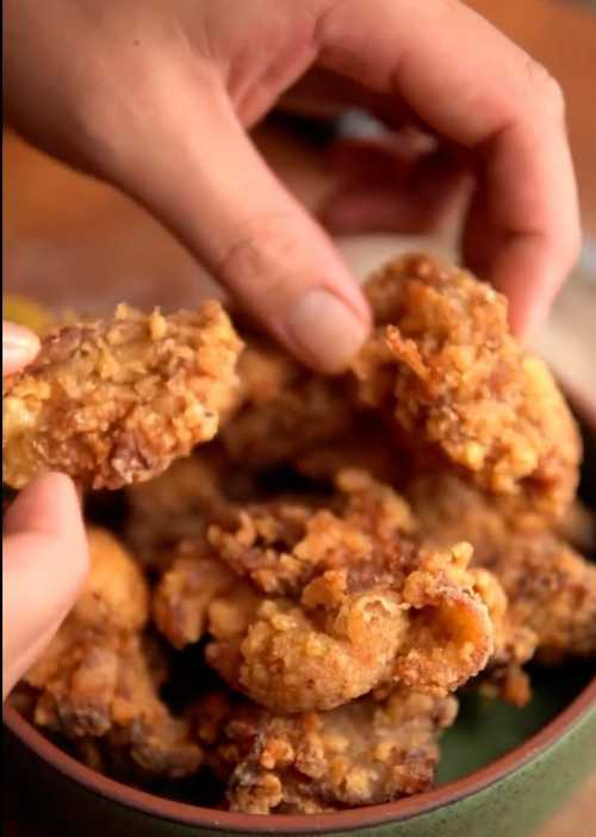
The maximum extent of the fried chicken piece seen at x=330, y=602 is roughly 0.068 metres.
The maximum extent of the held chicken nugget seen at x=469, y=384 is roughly 0.066 metres.
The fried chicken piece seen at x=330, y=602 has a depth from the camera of 0.404 metres.
